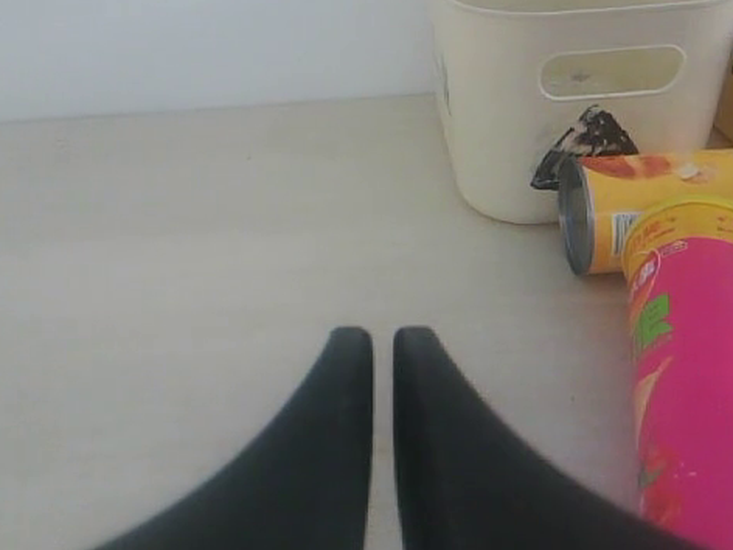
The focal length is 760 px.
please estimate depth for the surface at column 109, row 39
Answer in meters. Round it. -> 0.64m
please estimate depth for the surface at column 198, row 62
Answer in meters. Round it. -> 0.66m
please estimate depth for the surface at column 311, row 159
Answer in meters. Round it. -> 0.60m
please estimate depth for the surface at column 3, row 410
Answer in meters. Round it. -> 0.40m
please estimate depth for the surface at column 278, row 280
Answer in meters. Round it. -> 0.47m
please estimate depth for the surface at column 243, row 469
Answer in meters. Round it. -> 0.08m
